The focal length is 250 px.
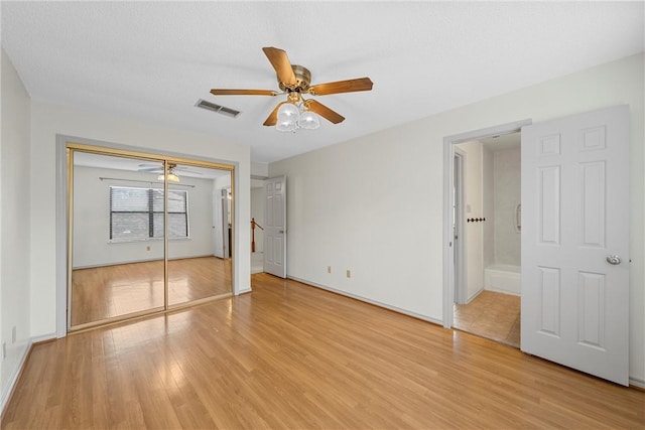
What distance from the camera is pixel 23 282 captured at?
2.37m

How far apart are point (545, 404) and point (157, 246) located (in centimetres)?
429

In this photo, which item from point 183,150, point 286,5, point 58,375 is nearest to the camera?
point 286,5

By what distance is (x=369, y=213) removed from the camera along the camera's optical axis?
3838 millimetres

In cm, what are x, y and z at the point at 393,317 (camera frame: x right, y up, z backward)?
(92, -133, -329)

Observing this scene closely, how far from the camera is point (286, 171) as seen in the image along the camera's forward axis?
5.43 meters

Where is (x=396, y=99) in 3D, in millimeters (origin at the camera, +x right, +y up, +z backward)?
(772, 1208, -2658)

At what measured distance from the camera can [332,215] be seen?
4.45m

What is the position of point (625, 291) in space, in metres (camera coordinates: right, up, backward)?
(2.27, -0.57, -1.91)

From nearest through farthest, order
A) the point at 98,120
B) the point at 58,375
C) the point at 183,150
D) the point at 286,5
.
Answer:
the point at 286,5, the point at 58,375, the point at 98,120, the point at 183,150

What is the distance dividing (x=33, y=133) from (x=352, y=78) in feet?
10.9

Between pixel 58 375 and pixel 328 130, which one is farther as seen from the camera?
pixel 328 130

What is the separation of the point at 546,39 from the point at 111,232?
4.67 m

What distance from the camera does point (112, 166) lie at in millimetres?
3219

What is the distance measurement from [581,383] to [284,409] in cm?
228

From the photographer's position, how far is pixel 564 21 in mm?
1598

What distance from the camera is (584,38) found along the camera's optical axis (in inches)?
69.2

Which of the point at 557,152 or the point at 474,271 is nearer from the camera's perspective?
the point at 557,152

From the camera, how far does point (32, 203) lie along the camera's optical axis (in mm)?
2621

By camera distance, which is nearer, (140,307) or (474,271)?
(140,307)

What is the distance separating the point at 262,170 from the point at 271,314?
11.4 ft

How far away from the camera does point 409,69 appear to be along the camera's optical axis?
2119 millimetres

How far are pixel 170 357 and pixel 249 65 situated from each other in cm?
266
